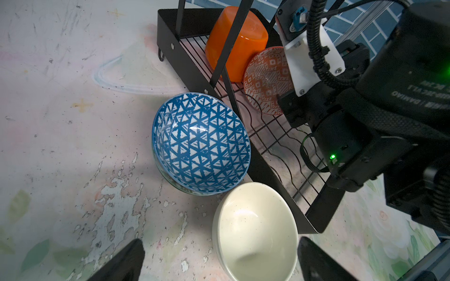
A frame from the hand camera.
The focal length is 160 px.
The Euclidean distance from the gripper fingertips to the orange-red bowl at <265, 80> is 29 centimetres.
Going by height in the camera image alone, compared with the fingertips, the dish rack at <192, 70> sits higher.
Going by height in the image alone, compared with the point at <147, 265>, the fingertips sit higher.
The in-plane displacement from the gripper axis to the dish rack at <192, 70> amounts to 4 centimetres left and 9 centimetres up.
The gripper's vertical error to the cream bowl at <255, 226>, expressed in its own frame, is 11 centimetres down.
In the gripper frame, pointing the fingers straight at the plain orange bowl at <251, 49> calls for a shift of 6 centimetres right and 12 centimetres up.
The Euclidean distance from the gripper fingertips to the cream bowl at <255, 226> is 16 centimetres.
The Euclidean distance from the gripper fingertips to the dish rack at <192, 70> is 24 centimetres.
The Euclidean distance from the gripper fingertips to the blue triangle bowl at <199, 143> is 15 centimetres.
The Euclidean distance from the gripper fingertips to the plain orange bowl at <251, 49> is 29 centimetres.
